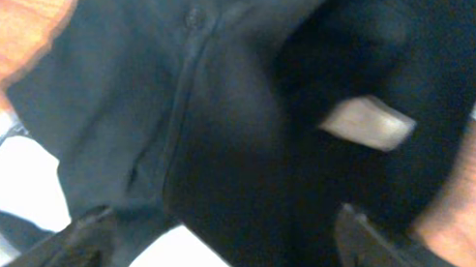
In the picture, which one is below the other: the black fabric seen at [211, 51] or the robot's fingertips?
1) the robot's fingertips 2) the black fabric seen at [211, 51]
1
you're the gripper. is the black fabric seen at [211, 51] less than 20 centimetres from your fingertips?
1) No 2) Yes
2
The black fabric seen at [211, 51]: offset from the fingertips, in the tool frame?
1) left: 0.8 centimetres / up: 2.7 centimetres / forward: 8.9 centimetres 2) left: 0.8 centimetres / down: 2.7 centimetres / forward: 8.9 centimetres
1
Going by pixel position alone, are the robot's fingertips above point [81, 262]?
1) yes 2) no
1
